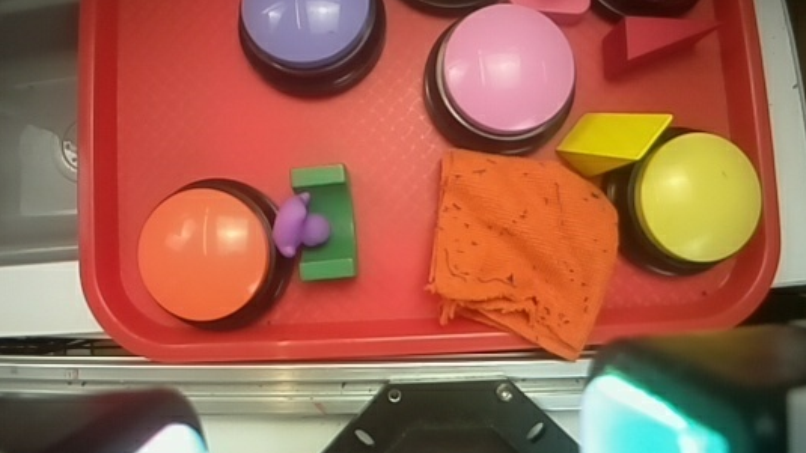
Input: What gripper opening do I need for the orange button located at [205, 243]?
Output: 69 millimetres
